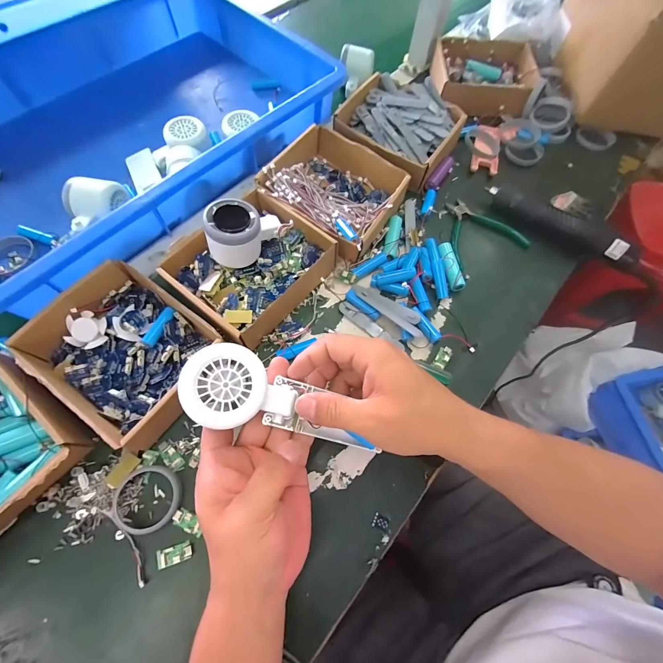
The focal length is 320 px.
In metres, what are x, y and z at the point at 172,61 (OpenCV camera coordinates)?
(-0.340, -0.579, 0.683)

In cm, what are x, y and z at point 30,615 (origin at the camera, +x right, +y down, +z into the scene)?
(-26.1, 24.7, 27.7)

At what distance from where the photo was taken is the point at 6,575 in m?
0.289

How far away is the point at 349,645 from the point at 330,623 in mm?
191

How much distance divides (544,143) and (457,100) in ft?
0.514

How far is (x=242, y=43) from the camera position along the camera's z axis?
0.570m

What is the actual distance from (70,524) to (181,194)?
37.5 cm

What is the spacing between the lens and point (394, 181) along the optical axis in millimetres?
451

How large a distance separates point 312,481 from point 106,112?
0.839 meters

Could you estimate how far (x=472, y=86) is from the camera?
511 millimetres

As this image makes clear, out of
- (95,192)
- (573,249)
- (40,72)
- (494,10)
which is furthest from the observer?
(494,10)

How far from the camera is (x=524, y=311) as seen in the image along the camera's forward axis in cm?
40.5

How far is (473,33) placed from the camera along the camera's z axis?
0.586 meters

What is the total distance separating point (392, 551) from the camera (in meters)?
0.440

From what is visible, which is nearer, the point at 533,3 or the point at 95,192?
the point at 95,192

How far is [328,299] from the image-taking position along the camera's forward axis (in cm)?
40.5

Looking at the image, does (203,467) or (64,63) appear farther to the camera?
(64,63)

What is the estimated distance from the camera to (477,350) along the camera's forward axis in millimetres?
388

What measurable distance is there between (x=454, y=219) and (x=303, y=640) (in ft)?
1.668

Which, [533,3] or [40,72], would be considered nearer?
[40,72]

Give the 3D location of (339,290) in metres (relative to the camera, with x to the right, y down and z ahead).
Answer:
(0.011, -0.053, 0.413)

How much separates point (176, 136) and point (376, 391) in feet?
1.451

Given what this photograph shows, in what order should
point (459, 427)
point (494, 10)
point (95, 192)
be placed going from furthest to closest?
1. point (494, 10)
2. point (95, 192)
3. point (459, 427)
